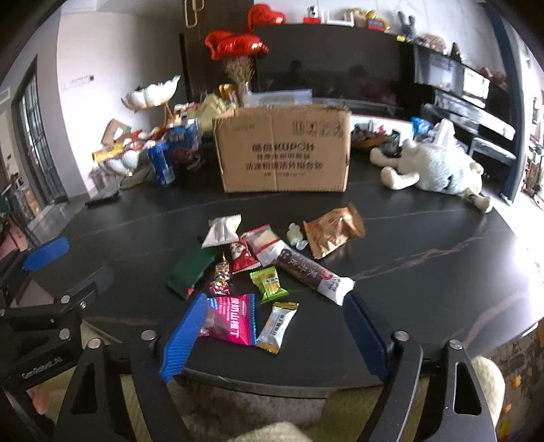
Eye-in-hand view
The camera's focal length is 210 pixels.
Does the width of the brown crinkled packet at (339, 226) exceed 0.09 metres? No
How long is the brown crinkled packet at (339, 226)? Approx. 7.7 centimetres
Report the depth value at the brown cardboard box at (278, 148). Approx. 32.8 centimetres
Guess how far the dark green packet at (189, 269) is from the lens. Approx. 25.5 centimetres
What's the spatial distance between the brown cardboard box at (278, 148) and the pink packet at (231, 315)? Approx. 26.5 centimetres
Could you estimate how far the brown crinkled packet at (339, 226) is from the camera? Approx. 25.7 centimetres
